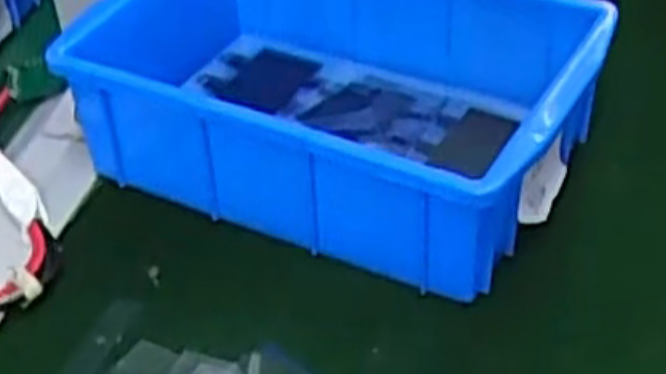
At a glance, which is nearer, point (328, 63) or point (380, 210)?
point (380, 210)

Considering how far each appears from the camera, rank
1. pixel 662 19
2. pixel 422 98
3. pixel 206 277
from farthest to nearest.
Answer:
pixel 662 19 > pixel 422 98 > pixel 206 277

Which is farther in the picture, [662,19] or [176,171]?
[662,19]

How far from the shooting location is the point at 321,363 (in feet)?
1.34

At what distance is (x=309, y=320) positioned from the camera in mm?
427

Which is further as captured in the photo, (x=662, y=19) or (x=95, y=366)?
(x=662, y=19)

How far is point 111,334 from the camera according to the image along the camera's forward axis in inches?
16.61

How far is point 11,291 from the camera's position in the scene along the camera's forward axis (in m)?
0.42

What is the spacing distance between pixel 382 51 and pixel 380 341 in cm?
15.2

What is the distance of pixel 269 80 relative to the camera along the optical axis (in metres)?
0.52

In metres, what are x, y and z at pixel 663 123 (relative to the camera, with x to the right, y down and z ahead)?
(0.189, -0.036, 0.650)

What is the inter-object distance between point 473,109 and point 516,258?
8.4 centimetres

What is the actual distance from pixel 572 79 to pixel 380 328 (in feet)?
0.39

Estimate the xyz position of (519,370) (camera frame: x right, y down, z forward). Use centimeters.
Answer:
(6.6, 6.4, 39.6)

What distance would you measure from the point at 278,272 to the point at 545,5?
0.501ft

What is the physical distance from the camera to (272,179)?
42.9 cm

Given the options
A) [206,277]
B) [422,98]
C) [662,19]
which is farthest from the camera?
[662,19]

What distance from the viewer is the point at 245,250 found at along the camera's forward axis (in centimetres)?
45.9

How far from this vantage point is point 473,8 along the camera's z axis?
0.48 m

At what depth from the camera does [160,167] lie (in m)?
0.46

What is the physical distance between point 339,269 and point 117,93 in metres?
0.11

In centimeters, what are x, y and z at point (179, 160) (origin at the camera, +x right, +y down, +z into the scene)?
(-6.1, -1.0, 45.2)
